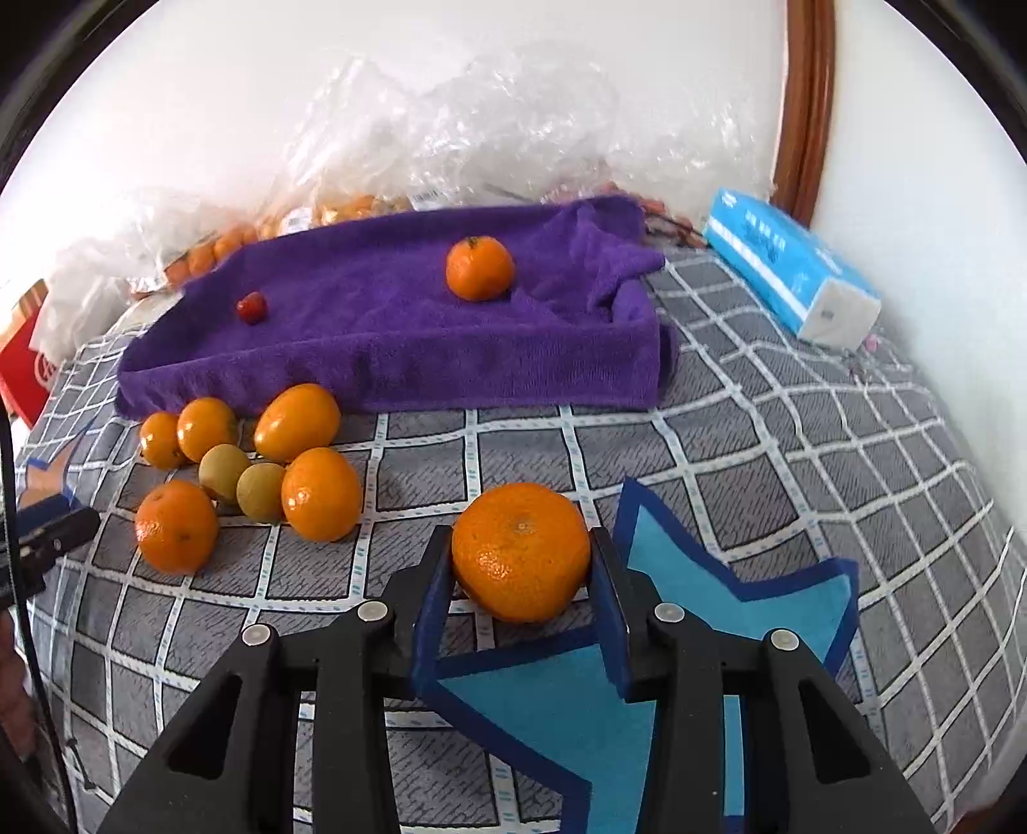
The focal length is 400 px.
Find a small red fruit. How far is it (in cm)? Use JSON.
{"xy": [251, 308], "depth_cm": 22.7}
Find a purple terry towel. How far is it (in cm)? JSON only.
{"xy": [365, 317], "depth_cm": 22.9}
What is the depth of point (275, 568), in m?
0.124
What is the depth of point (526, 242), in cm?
29.8
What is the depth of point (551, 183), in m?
0.322
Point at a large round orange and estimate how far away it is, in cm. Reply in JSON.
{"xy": [522, 548], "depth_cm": 9.6}
